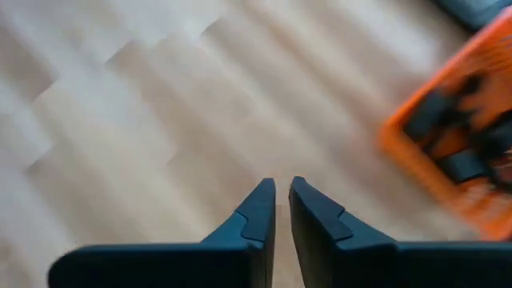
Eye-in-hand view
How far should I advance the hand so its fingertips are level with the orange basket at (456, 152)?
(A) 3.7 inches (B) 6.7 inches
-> (A) 3.7 inches
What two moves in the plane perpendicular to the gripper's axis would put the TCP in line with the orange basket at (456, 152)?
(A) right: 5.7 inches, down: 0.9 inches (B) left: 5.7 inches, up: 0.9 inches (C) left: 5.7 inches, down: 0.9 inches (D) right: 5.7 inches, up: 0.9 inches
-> (A) right: 5.7 inches, down: 0.9 inches
